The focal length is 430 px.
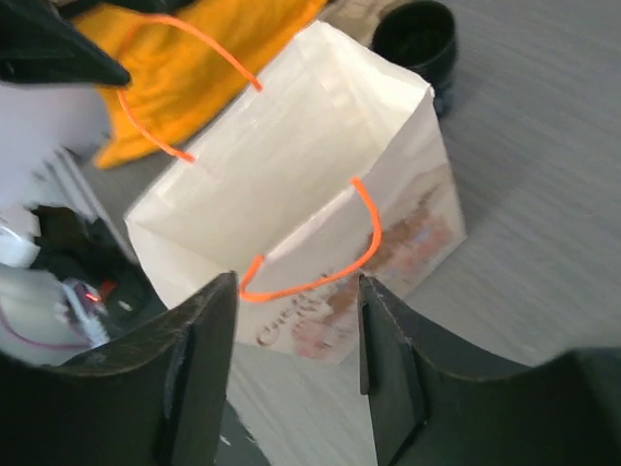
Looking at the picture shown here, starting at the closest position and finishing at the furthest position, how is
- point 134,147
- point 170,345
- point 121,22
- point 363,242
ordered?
point 170,345 < point 363,242 < point 121,22 < point 134,147

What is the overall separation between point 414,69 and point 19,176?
76.2cm

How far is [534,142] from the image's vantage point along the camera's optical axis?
1.626ft

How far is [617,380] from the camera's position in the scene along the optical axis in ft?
0.109

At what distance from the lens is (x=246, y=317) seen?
296mm

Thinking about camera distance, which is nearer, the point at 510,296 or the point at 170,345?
the point at 170,345

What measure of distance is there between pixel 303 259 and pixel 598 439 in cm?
25.0

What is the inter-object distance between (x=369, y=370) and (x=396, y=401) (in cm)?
3.5

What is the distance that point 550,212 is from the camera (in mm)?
464

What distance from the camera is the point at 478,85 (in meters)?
0.545

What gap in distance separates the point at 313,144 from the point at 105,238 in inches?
17.50

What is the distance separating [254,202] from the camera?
405 millimetres

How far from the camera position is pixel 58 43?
26.8 cm

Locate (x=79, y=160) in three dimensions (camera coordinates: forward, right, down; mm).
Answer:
(811, -446, -139)

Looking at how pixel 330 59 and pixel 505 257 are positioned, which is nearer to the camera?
pixel 330 59

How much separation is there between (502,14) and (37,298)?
2.742ft

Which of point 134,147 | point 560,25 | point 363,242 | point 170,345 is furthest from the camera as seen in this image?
point 134,147

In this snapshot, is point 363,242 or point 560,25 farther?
point 560,25

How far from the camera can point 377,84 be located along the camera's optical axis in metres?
0.312

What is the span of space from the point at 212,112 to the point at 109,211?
24.1 cm

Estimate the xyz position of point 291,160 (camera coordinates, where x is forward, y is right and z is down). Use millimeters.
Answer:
(402, -18, -68)

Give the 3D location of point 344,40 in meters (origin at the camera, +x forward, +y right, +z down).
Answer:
(0.301, 0.024, -0.136)

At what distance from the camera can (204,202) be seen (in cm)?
36.0
